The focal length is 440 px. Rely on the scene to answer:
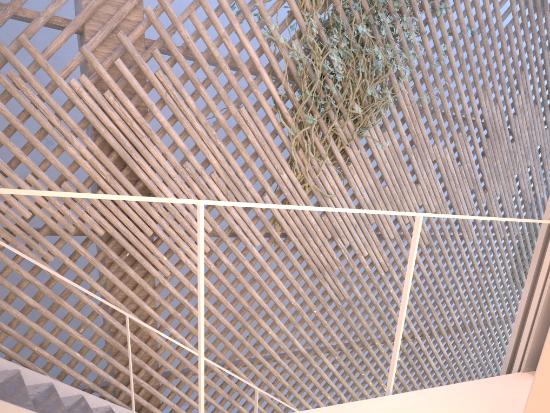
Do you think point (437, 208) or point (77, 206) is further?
point (437, 208)

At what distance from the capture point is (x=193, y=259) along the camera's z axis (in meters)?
2.36

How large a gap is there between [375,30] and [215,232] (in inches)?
54.3

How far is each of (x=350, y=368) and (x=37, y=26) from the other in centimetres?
252

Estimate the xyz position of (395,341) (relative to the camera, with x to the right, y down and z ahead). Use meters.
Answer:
(0.33, 0.35, 1.19)

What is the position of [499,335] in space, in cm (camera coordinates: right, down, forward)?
(215, 115, 411)

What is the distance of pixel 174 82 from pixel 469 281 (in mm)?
2789

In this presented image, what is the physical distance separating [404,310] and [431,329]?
261 cm

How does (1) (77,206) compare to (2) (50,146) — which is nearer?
(1) (77,206)

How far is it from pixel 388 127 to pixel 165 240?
1.55 meters

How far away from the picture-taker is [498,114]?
11.9 feet

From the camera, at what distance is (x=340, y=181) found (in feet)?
9.43

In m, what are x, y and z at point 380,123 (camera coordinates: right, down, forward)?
(0.98, -0.70, 4.72)

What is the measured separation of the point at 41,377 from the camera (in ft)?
6.30

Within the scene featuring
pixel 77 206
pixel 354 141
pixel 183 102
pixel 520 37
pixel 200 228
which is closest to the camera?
pixel 200 228

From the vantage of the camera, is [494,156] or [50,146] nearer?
[50,146]

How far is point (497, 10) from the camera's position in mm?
3492

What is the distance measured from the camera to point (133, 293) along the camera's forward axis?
2.19 m

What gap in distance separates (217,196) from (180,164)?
22cm

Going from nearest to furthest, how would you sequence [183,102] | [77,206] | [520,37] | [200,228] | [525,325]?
[200,228], [525,325], [77,206], [183,102], [520,37]

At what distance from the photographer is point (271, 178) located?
268 centimetres

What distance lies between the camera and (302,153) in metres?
2.70

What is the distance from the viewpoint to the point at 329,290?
288 cm
